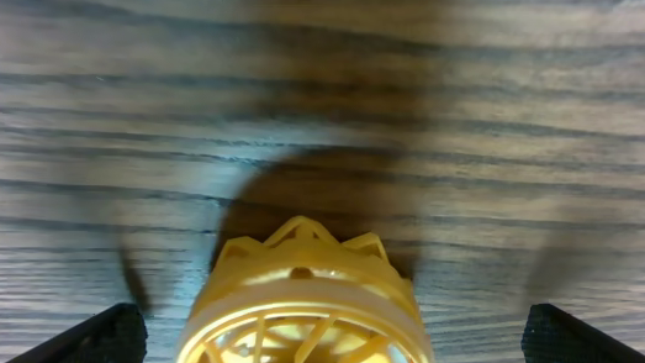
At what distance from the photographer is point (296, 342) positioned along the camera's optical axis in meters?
0.072

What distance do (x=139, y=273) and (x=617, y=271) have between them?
0.115 meters

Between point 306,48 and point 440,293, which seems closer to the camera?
point 306,48

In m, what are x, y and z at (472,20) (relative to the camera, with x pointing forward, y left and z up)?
(0.067, -0.025, 0.027)

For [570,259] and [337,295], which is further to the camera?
[570,259]

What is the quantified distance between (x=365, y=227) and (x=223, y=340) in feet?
0.120

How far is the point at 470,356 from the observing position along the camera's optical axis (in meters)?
0.112

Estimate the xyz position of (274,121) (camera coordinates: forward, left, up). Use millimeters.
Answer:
(76, 9, 11)

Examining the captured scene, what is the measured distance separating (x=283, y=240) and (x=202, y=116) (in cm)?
2.9

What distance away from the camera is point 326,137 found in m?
0.077

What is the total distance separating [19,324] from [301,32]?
10.3cm

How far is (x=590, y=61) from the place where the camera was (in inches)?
2.76

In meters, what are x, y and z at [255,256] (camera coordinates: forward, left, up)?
(0.079, 0.013, -0.015)

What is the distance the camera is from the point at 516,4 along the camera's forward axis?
2.57 inches

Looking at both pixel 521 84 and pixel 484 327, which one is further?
pixel 484 327

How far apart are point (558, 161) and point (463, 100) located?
2.5 cm

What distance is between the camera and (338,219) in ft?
0.286

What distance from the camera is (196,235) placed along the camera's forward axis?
3.50 inches

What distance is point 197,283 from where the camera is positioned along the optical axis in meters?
0.096

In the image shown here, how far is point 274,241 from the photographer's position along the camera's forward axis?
83 millimetres
